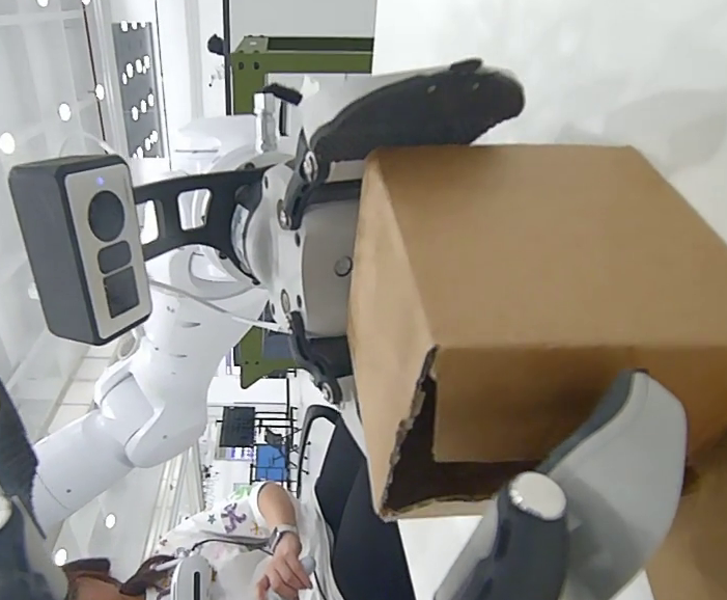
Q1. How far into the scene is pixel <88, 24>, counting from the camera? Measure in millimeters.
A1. Roughly 5604 mm.

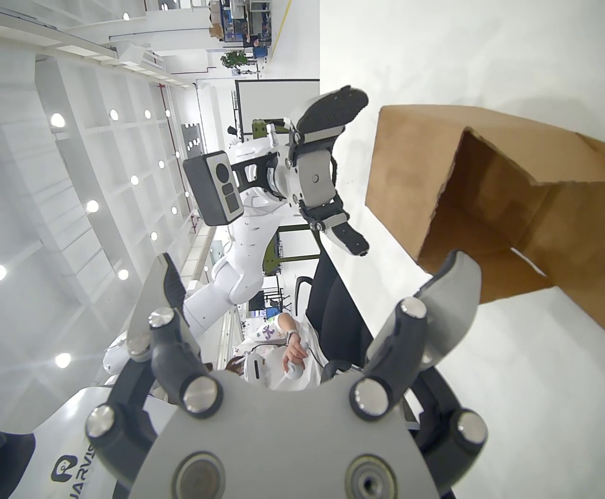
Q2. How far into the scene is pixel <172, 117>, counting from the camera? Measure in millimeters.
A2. Roughly 5746 mm.

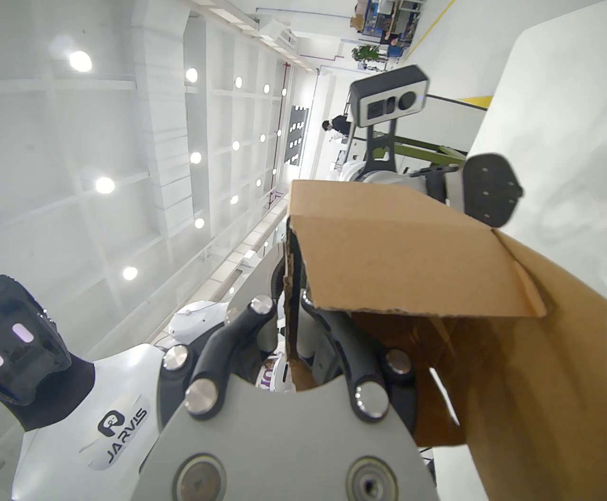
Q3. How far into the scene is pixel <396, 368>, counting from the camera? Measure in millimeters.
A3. Roughly 64 mm.

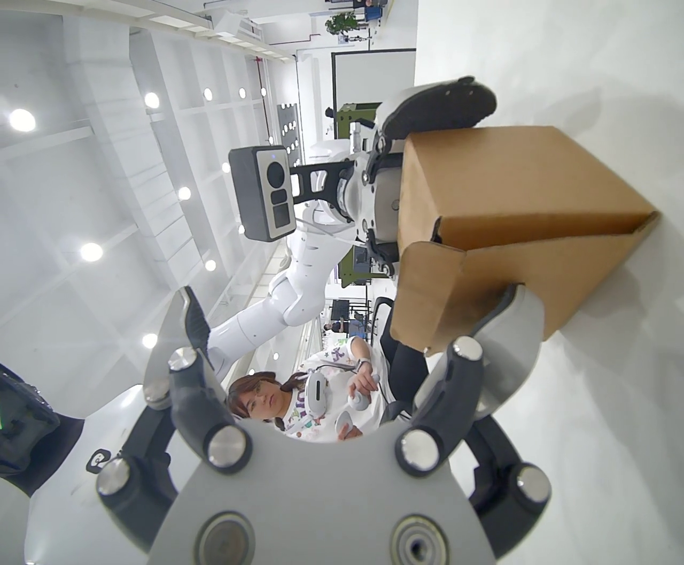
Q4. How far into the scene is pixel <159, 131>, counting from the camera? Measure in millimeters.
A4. Roughly 4102 mm.

